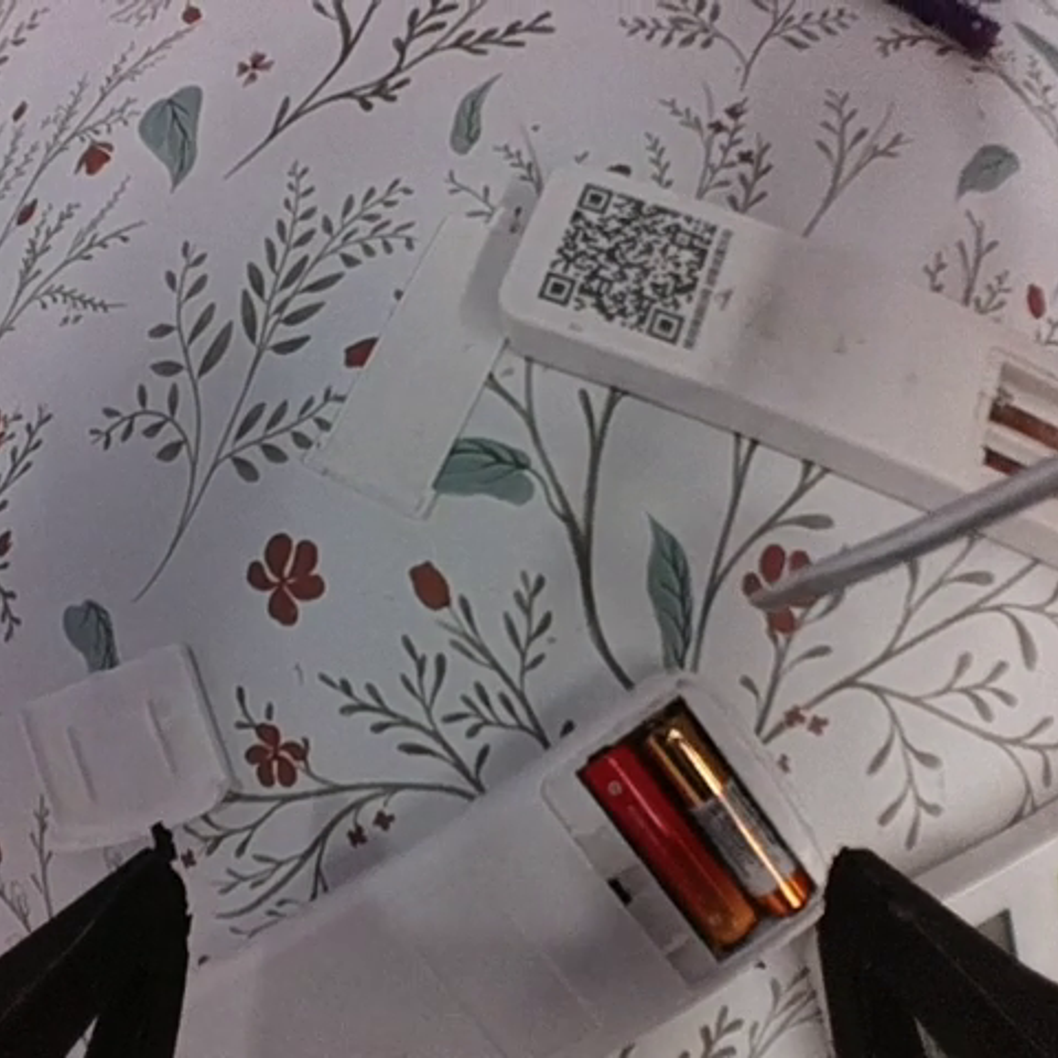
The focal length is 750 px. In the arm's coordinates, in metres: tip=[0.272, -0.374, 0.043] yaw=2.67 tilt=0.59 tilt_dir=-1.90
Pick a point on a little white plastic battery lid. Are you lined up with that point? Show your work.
Little white plastic battery lid: at (126, 750)
Going straight down, the gripper lands at: (518, 849)
Offset right in the picture ≈ -0.084 m
Offset up in the picture ≈ 0.010 m
Picture right, in the arm's axes = (cos(yaw), sin(yaw)) = (cos(2.67), sin(2.67)) = (-0.891, 0.454)
Picture up, in the arm's axes = (-sin(yaw), cos(yaw)) = (-0.454, -0.891)
Move = offset right × picture right + offset up × picture up = -0.084 × (-0.891, 0.454) + 0.010 × (-0.454, -0.891) = (0.070, -0.047) m
Target = tip + move = (0.272, -0.374) + (0.070, -0.047) = (0.342, -0.421) m
Distance to move = √(0.070² + (-0.047)²) = 0.084 m
Lined up (within 0.02 m)? 0.084 ≥ 0.02, so no
